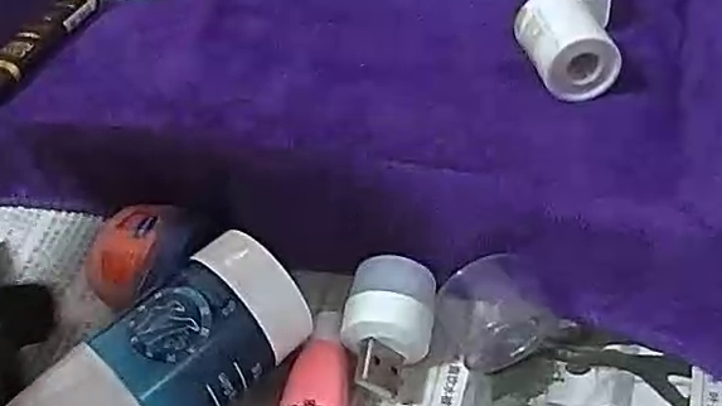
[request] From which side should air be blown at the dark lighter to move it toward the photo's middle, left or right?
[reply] left
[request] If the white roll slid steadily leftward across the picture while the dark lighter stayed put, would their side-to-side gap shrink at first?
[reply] yes
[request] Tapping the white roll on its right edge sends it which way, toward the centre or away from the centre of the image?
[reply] toward the centre
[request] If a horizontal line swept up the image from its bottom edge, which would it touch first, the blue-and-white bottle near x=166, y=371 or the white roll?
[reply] the blue-and-white bottle
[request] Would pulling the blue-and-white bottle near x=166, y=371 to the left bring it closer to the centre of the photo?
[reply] no
